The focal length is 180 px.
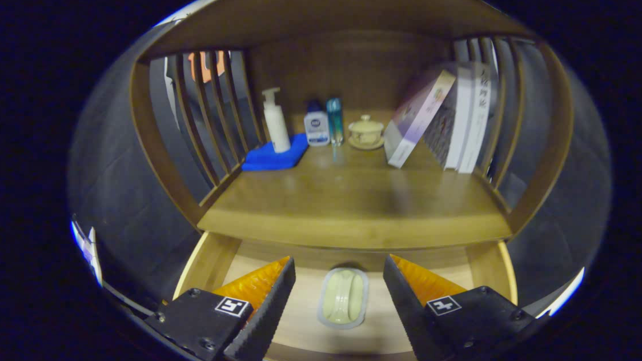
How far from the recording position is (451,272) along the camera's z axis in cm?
21.8

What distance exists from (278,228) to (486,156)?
1.272ft

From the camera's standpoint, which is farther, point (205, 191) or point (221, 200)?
point (205, 191)

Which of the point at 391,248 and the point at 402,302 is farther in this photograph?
the point at 391,248

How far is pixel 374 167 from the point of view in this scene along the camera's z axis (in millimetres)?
358

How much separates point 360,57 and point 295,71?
164 millimetres

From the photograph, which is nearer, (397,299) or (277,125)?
(397,299)

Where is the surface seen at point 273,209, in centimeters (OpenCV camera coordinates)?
(-7.8, 5.3, 29.0)

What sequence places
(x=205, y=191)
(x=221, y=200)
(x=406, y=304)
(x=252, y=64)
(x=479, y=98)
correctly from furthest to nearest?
(x=205, y=191) > (x=252, y=64) > (x=221, y=200) > (x=479, y=98) > (x=406, y=304)

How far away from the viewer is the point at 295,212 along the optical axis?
0.913 ft

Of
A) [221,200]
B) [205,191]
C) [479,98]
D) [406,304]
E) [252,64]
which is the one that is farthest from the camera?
[205,191]

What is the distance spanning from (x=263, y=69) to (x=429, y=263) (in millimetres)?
626

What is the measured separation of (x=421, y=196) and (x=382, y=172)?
0.100m

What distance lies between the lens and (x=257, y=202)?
31.0 centimetres

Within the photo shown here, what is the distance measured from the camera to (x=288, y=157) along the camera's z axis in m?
0.402

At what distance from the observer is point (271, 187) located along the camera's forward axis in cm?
34.7

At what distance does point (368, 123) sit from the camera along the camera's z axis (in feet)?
1.295

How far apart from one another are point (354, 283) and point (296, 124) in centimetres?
45.0

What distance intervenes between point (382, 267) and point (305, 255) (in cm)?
14.2

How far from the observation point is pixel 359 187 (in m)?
0.309

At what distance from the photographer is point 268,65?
37.3cm

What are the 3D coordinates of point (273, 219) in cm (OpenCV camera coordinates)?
(-7.5, 6.7, 27.2)

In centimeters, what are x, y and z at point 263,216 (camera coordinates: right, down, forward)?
(-9.4, 6.4, 28.0)
